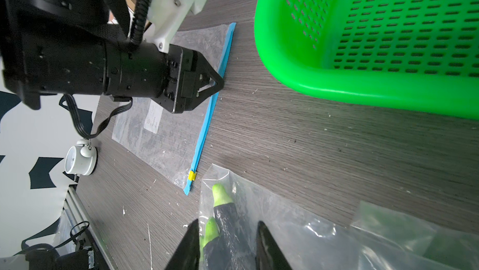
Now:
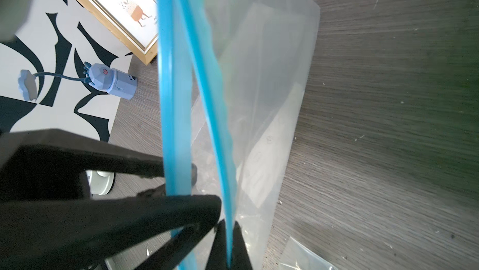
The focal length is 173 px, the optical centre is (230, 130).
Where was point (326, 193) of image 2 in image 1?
[236, 132]
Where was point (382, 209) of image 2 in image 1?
[264, 135]
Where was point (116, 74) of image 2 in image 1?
hidden
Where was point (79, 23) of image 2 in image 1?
hidden
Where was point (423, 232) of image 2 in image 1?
[282, 142]
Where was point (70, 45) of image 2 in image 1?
hidden
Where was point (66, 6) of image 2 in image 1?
hidden
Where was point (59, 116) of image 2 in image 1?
[44, 107]
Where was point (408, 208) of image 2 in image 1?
[276, 130]
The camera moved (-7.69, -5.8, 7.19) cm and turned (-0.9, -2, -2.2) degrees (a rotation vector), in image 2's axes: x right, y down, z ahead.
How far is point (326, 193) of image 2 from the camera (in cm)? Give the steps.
Same point in image 1: (236, 132)
Lens distortion: small
Without the rotation = (236, 132) rotated by (0.9, 2, 2.2) degrees = (242, 130)
Shift in x = 242 - 326 = -84 px
Pixels from centre = 242 - 230 = 12 px
Depth = (focal length · move right - pixels from centre · move ahead) / shift = (173 · (-7.69) - 12 · 7.19) / (-84) = (-1330.37 - 86.28) / (-84) = -1416.65 / (-84) = 16.9 cm
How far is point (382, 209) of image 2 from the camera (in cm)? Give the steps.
Same point in image 1: (264, 135)
Lens distortion: small, but non-square pixels can throw off triangulation
Depth ≈ 14.5 cm
